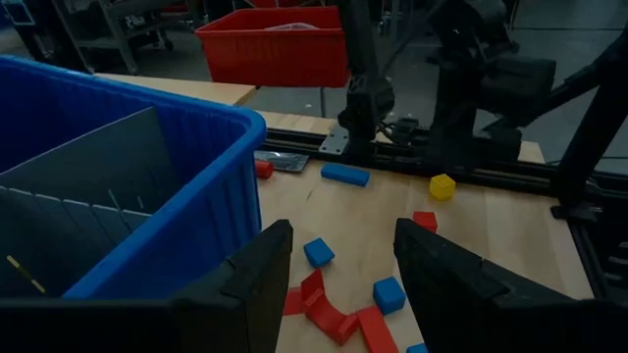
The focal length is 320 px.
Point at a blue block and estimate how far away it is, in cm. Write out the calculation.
Location: (337, 172)
Edge pixels: (321, 168), (368, 179)
Size in pixels = sqrt((368 - 321)^2 + (179 - 168)^2) = 48 px
Real size ≈ 9.5 cm
Distance = focal length * real size / size in pixels = 320 * 9.5 / 48 = 63.3 cm
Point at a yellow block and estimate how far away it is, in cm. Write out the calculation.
Location: (442, 182)
Edge pixels: (430, 186), (454, 186)
Size in pixels = 454 - 430 = 24 px
Real size ≈ 4.0 cm
Distance = focal length * real size / size in pixels = 320 * 4.0 / 24 = 53.3 cm
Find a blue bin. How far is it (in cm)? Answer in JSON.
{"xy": [60, 102], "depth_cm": 54.0}
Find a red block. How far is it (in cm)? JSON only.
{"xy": [376, 333], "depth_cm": 36.4}
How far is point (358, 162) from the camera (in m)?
0.65
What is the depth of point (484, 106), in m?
0.41
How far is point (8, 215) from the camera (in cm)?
33.9
